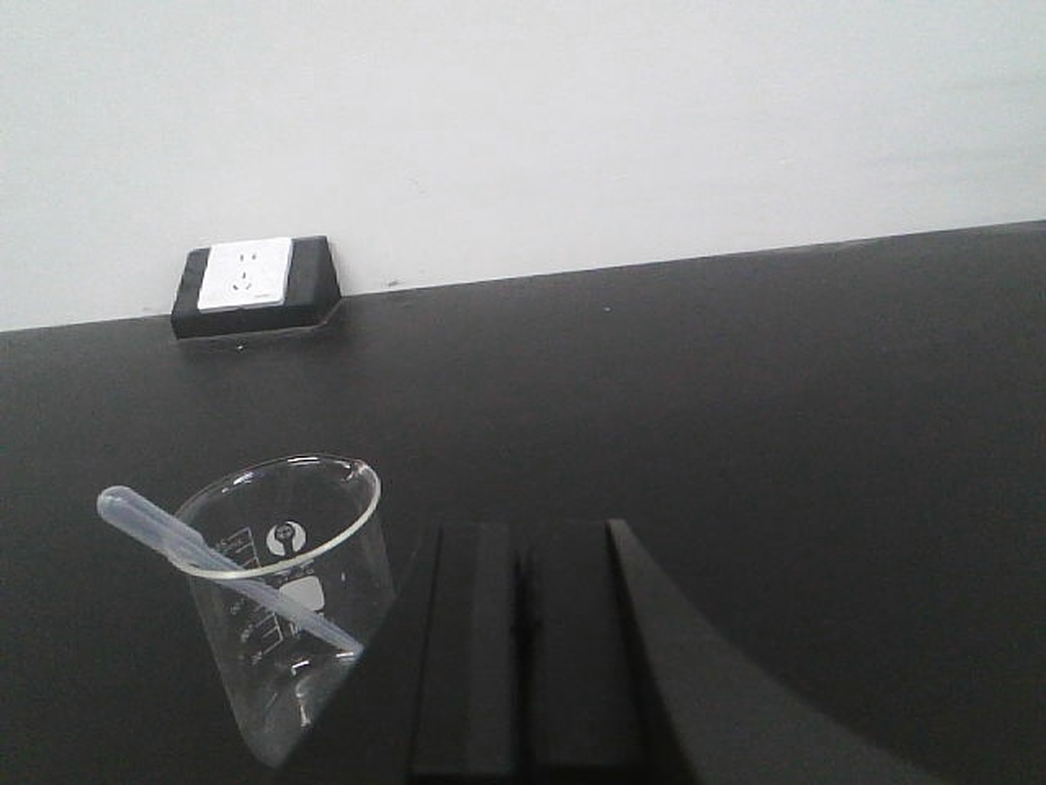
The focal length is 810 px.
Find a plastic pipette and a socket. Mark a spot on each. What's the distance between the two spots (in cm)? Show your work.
Plastic pipette: at (164, 537), depth ≈ 26.3 cm
Socket: at (250, 278), depth ≈ 79.3 cm
Gap in the image plane ≈ 20.5 cm
Depth gap = 79.3 - 26.3 = 53.0 cm
Straight-line distance = √(gap in the image plane² + depth gap²) = √(20.5² + 53.0²) = 56.8 cm
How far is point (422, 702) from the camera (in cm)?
7.7
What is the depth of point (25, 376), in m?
0.75
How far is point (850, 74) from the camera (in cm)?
74.3
